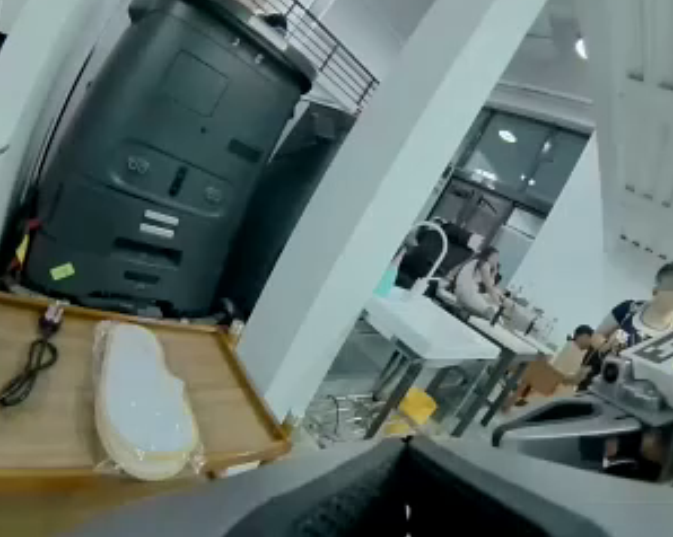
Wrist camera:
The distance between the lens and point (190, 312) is 1.1 metres.
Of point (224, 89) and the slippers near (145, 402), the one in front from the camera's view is the slippers near (145, 402).
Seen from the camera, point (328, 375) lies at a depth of 1.5 metres.
